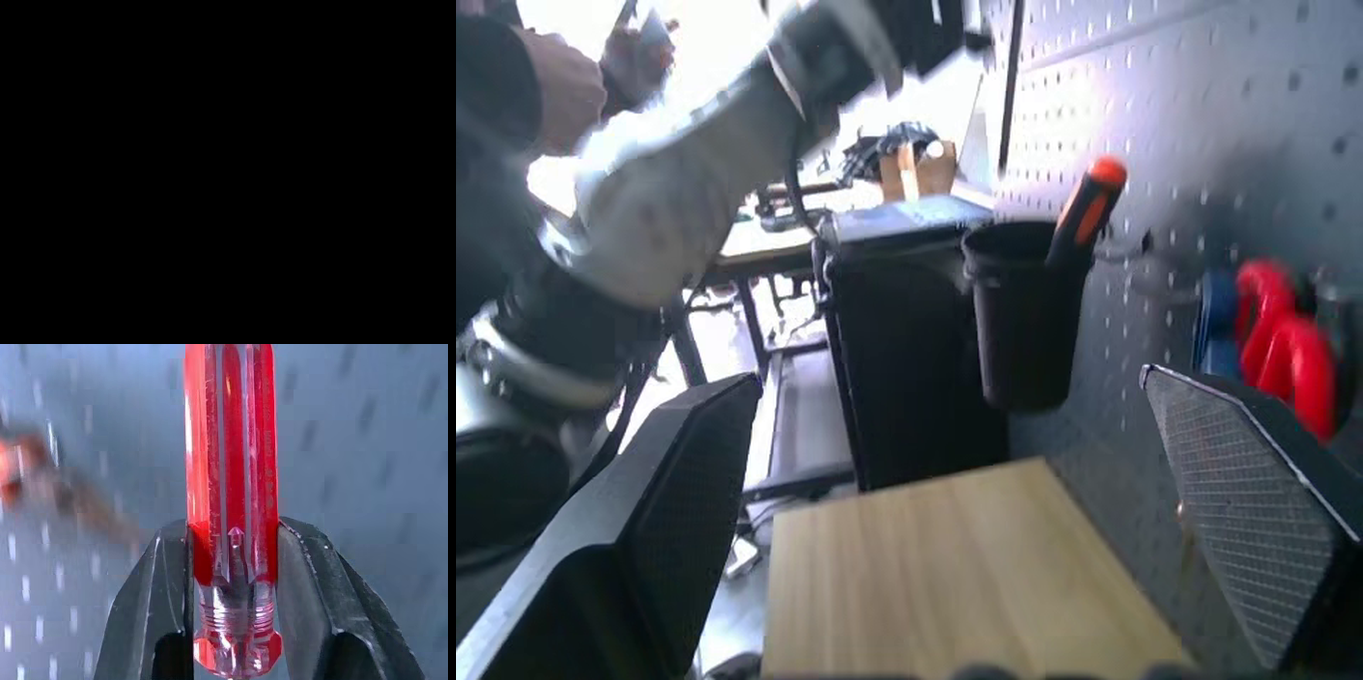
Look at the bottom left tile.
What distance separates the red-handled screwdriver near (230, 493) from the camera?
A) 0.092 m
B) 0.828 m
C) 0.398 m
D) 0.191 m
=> A
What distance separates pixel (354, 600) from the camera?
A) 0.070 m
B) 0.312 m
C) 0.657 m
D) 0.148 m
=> A
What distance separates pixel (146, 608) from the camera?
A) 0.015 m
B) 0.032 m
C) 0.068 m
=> C
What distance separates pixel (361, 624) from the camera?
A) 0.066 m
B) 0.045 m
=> A
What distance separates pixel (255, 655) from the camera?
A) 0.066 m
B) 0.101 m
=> B
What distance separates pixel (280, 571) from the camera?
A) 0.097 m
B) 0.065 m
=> A
